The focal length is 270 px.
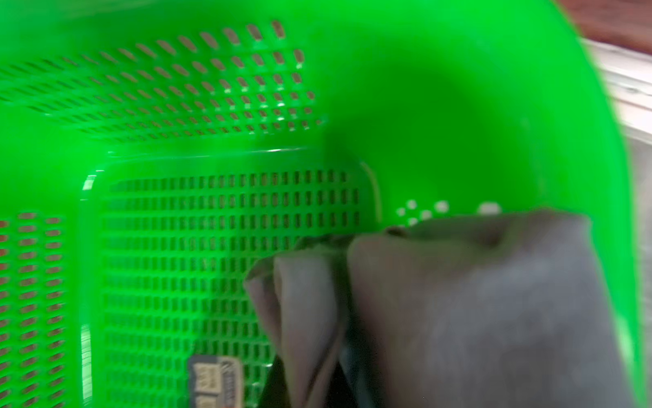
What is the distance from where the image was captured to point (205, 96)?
0.124 m

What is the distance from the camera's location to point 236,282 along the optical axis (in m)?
0.169

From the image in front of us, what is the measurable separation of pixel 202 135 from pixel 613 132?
167mm

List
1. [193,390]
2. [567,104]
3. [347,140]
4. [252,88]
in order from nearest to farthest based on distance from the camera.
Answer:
[567,104] → [252,88] → [347,140] → [193,390]

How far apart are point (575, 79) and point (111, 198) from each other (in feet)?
0.762

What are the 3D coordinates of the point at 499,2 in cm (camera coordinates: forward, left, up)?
(6.5, -3.9, 4.3)

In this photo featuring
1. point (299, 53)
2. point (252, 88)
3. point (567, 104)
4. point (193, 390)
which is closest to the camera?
point (567, 104)

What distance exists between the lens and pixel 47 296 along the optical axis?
165mm

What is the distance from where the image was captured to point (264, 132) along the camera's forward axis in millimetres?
152

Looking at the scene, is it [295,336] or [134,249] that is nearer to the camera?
[295,336]

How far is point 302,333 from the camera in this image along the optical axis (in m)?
0.077

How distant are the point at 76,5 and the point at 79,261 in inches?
6.69

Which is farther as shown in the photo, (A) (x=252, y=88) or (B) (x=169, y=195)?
(B) (x=169, y=195)

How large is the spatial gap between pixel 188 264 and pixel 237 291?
0.038 m

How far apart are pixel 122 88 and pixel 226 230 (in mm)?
88

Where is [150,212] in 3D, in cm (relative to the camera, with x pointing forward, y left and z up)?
(17.3, 11.7, -0.6)

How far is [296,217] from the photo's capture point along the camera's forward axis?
16.1 cm

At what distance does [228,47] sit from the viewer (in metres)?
0.096

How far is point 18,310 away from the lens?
0.152 metres

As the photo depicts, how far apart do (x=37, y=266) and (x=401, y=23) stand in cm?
23.4

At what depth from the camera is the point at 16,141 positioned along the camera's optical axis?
0.136m

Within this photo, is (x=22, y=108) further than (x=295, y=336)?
Yes

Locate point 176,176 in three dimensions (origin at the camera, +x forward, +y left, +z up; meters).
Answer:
(0.170, 0.097, 0.017)
